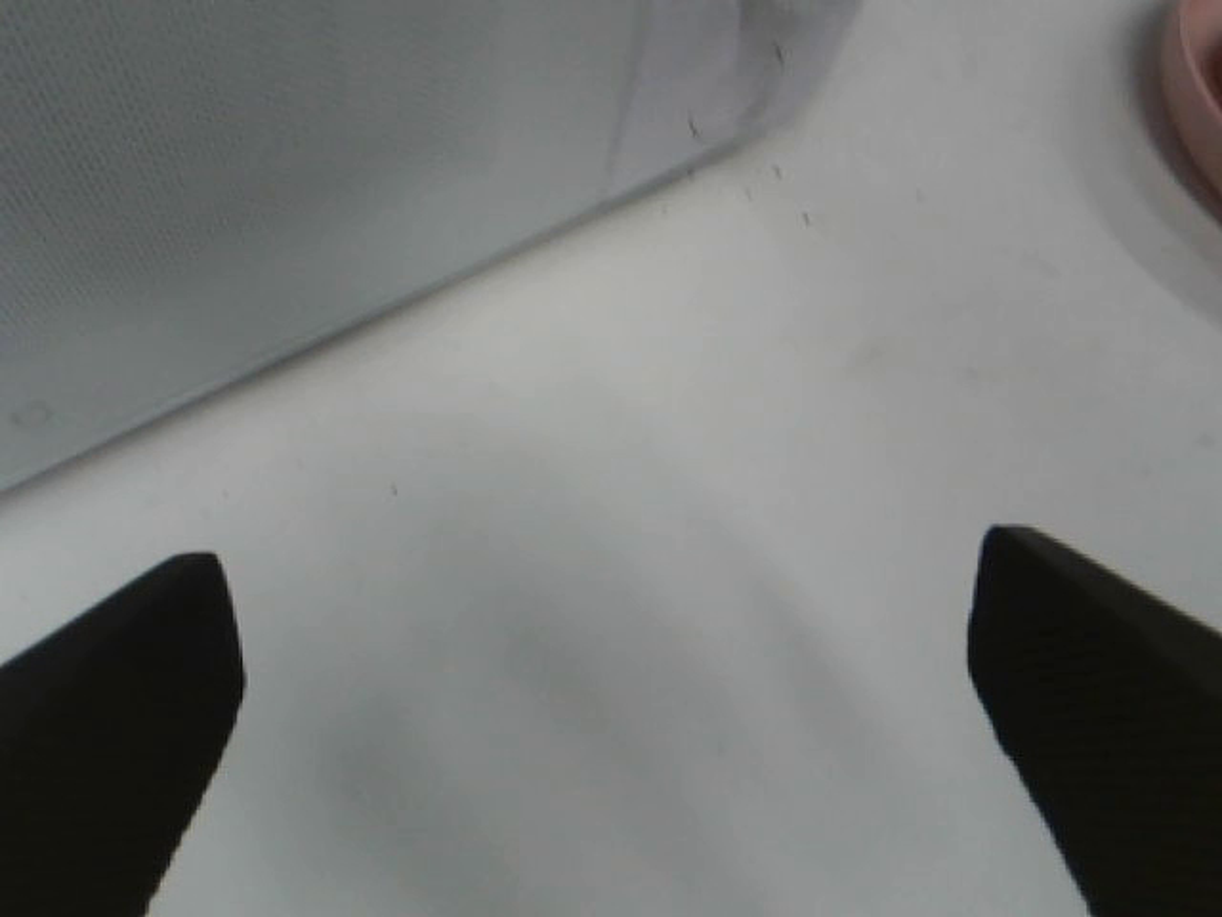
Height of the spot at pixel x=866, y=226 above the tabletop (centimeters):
0.0
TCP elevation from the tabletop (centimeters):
14.4
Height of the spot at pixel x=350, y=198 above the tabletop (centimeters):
7.1
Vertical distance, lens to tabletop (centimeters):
26.5
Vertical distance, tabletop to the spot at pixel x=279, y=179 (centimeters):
8.8
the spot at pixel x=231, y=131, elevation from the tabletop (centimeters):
10.7
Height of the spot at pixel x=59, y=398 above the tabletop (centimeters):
4.4
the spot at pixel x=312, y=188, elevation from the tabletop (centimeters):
8.0
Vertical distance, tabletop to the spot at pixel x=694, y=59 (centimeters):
6.6
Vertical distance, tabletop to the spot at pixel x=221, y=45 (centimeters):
12.9
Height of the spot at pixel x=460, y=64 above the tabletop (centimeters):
10.1
